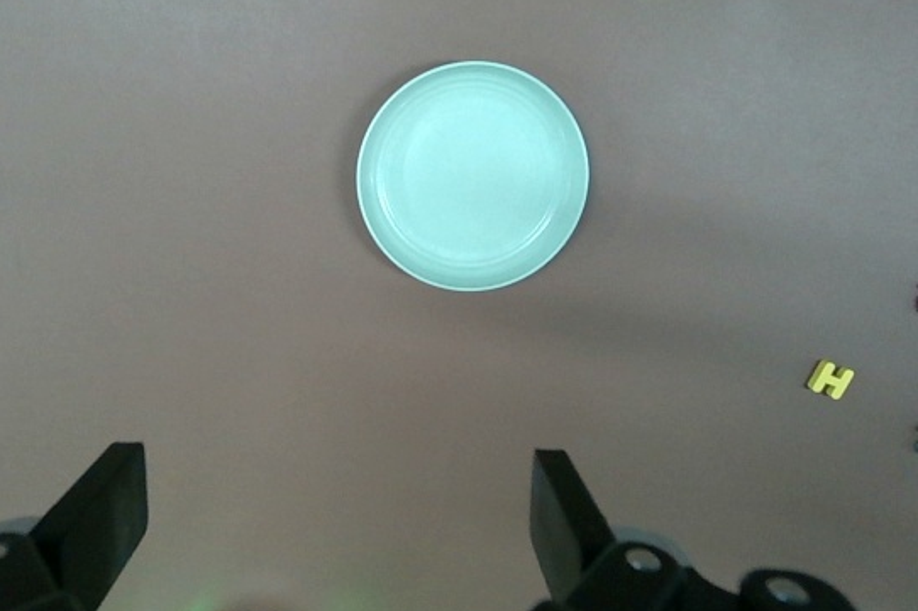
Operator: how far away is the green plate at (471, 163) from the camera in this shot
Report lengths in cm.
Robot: The depth is 58.6 cm.
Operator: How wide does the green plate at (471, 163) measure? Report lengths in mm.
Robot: Looks like 200 mm.
